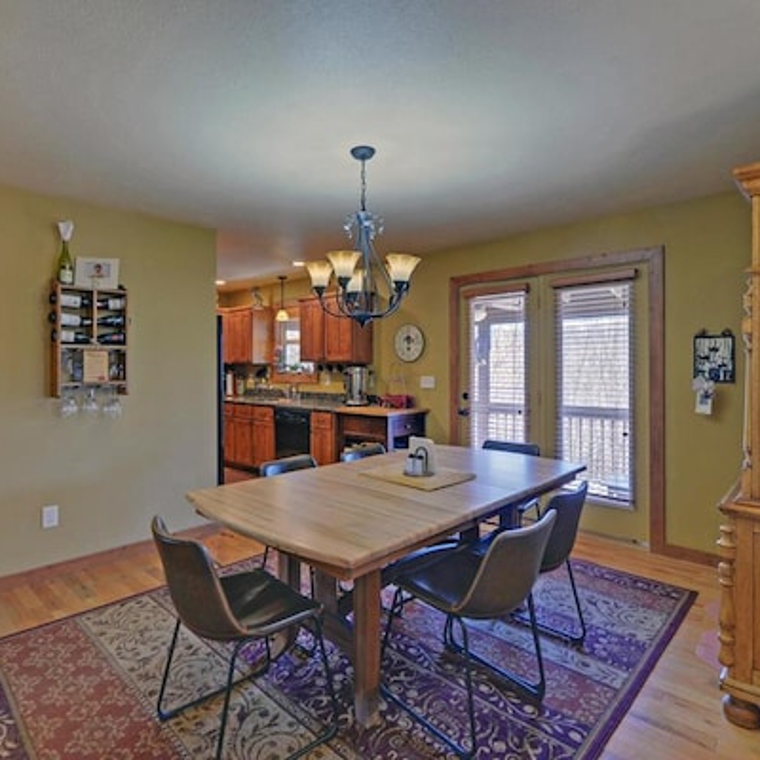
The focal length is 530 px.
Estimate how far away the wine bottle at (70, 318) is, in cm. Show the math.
Edges: (48, 317), (93, 321)
Physical span ≈ 28.7 cm
Span in pixels = √((93 − 48)² + (321 − 317)²) = 45 px
Depth = focal length × physical span / span in pixels = 530 × 28.7 / 45 = 338.0 cm
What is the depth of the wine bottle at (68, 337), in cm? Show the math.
Edges: (51, 336), (90, 337)
Physical span ≈ 24.7 cm
Span in pixels = √((90 − 51)² + (337 − 336)²) = 39 px
Depth = focal length × physical span / span in pixels = 530 × 24.7 / 39 = 335.7 cm
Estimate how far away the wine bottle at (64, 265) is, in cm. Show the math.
Edges: (64, 241), (64, 284)
Physical span ≈ 27.9 cm
Span in pixels = 284 − 241 = 43 px
Depth = focal length × physical span / span in pixels = 530 × 27.9 / 43 = 343.9 cm
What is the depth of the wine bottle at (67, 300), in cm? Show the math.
Edges: (48, 300), (92, 300)
Physical span ≈ 27.9 cm
Span in pixels = 92 − 48 = 44 px
Depth = focal length × physical span / span in pixels = 530 × 27.9 / 44 = 336.1 cm
